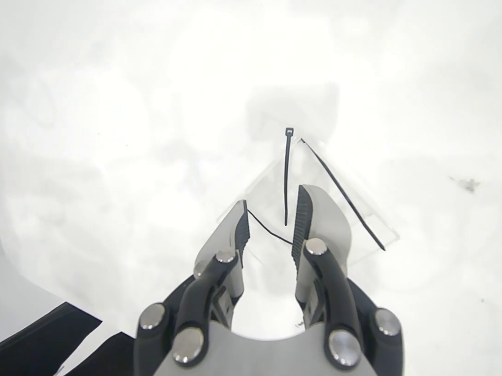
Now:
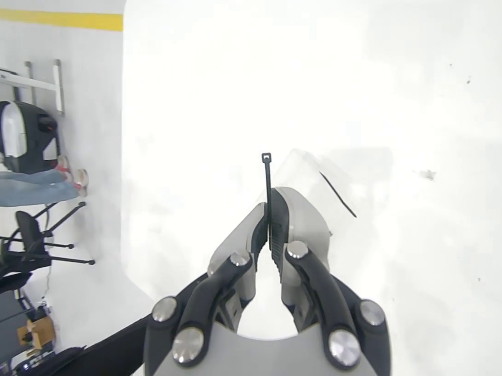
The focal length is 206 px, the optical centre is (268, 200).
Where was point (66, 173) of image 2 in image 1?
out of view
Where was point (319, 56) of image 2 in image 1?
out of view
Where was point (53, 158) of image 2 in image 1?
out of view
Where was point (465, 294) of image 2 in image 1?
[461, 313]
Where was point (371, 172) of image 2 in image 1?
[395, 172]
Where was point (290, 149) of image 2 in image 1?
[278, 121]
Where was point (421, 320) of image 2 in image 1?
[408, 333]
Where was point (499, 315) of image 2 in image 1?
[486, 331]
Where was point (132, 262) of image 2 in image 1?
[24, 256]
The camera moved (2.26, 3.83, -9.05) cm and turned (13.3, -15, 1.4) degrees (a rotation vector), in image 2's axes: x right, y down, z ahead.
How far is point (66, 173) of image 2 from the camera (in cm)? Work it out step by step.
In image 1: out of view, so can't triangulate
Estimated depth ≈ 202.1 cm
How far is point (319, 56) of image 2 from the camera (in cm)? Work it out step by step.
In image 1: out of view, so can't triangulate
Estimated depth ≈ 22.1 cm
